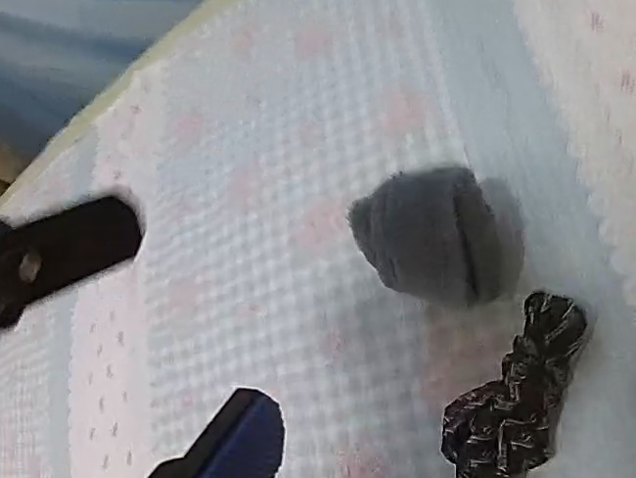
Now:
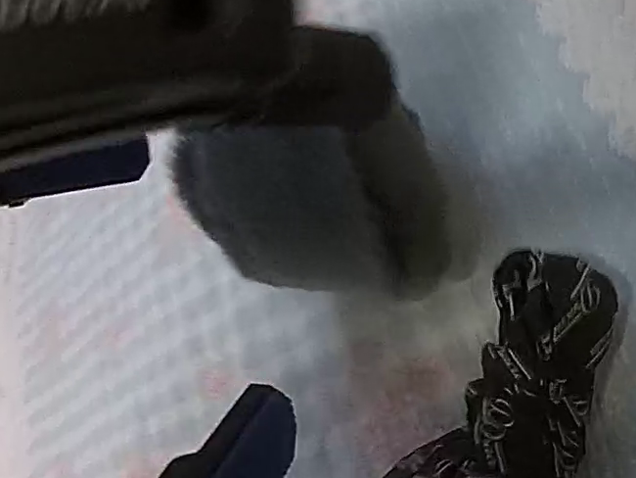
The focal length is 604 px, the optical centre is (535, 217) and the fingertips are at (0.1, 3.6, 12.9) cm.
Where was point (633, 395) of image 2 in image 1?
[591, 372]
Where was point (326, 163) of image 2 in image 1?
[446, 235]
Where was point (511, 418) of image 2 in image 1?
[525, 374]
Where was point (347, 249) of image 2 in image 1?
[450, 279]
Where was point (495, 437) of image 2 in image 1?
[515, 383]
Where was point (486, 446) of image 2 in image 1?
[510, 387]
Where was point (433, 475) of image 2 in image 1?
[480, 401]
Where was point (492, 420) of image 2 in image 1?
[515, 374]
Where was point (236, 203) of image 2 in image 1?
[392, 247]
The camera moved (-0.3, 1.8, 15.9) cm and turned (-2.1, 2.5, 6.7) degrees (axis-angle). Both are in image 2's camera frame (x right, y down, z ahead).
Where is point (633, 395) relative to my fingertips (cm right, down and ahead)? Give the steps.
Same point in image 1: (591, 372)
Lens distortion: small
Corrected for the turn = (591, 372) rotated by (2.1, -2.5, -6.7) degrees = (580, 342)
Parallax in x = 580 - 633 = -53 px
Pixels from centre = 580 - 535 = 45 px
Depth = (focal length * move right - pixels from centre * move ahead) / parallax = (604 * (-0.3) - 45 * 15.9) / (-53) = (-181.2 - 715.5) / (-53) = -896.7 / (-53) = 16.9 cm
Right of the camera: about 2.9 cm
Down from the camera: about 5.2 cm
Offset = (right, down, depth) - fingertips = (2.9, 5.2, 16.9) - (0.1, 3.6, 12.9) = (2.8, 1.6, 4.0) cm
Between the fingers? no
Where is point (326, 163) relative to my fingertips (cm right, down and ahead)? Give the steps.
Same point in image 1: (446, 235)
Lens distortion: too large to triangulate
Depth: about 15.7 cm
Right of the camera: about -5.7 cm
Down from the camera: about -1.5 cm
Offset = (right, down, depth) - fingertips = (-5.7, -1.5, 15.7) - (0.1, 3.6, 12.9) = (-5.8, -5.1, 2.8) cm
Between the fingers? no
